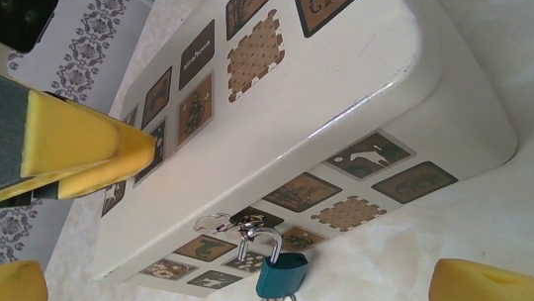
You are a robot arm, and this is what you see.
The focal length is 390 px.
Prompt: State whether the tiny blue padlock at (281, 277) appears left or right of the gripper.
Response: right

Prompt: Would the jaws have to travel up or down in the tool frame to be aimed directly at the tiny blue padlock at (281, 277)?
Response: down

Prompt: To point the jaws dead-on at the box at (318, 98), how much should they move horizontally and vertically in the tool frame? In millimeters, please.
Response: right: 30, up: 22

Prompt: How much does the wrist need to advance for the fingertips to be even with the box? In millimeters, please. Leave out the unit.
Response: 65

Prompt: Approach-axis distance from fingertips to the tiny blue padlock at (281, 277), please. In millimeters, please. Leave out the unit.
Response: 87

